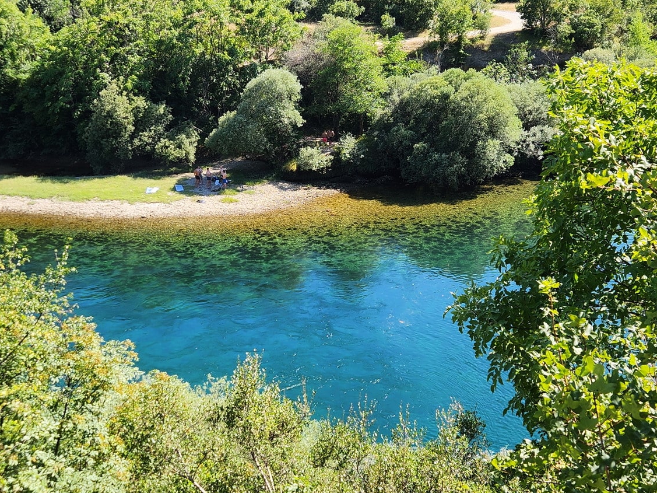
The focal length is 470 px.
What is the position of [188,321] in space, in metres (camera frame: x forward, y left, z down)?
(25.65, 7.83, 4.19)

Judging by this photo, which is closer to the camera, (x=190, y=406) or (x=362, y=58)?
(x=190, y=406)

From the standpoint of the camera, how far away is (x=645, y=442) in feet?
18.1

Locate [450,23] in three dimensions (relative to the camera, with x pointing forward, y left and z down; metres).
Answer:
(68.24, -17.43, -31.95)

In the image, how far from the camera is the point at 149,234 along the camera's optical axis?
38.3m

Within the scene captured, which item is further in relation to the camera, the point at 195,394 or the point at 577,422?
the point at 195,394

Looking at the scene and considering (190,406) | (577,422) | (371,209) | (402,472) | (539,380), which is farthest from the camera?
(371,209)

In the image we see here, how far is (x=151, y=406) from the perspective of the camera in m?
12.4

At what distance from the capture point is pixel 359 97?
53151 mm

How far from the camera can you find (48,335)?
1085 centimetres

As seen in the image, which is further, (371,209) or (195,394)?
(371,209)

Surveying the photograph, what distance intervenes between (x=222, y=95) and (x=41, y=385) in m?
52.2

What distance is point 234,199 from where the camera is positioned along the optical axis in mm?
45888

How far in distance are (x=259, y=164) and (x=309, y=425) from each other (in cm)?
4367

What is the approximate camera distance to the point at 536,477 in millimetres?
10199

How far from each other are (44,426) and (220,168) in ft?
153

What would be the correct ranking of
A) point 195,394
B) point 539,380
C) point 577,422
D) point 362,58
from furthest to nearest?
point 362,58
point 195,394
point 539,380
point 577,422

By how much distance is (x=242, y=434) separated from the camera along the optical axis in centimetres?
1272

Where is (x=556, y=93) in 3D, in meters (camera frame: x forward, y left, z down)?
(12.59, -5.93, -3.99)

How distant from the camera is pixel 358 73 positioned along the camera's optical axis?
174 feet

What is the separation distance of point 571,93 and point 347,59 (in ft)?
147

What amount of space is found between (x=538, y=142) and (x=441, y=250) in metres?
23.4

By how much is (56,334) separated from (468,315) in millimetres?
10222
